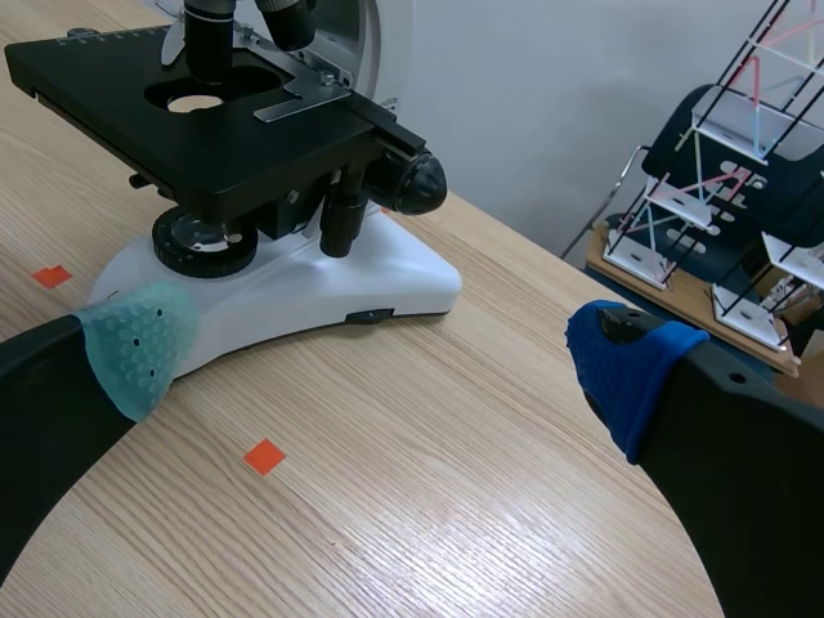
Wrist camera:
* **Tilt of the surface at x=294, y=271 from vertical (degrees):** 58 deg
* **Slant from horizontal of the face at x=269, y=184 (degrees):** 82 deg
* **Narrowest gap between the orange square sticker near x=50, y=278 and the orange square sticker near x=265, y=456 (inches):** 7.7 inches
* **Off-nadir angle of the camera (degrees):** 47 deg
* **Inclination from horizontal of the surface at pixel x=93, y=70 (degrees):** 2 deg
